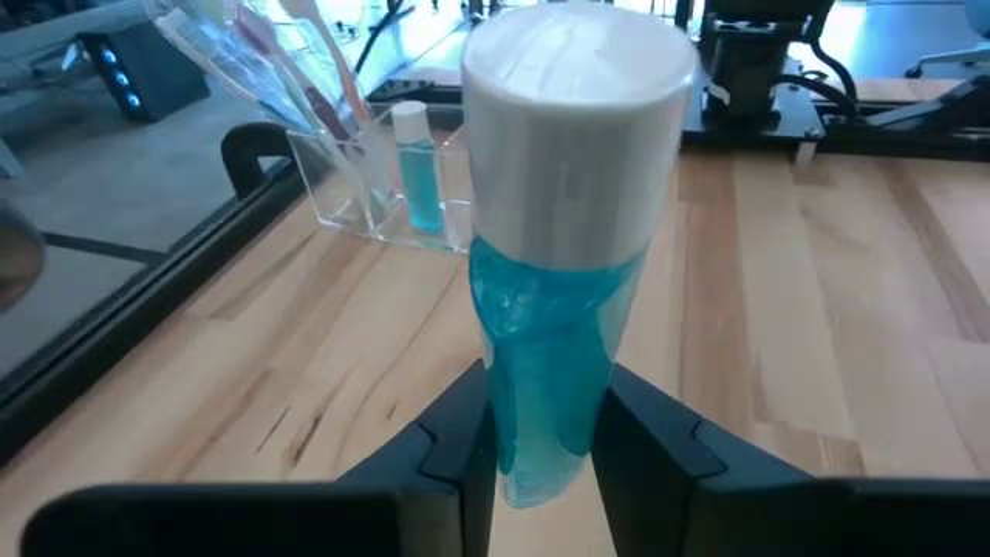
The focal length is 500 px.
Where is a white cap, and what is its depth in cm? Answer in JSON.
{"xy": [410, 123], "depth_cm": 32.6}
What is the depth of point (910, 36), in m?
2.812
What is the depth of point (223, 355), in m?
0.302
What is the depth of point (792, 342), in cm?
27.5
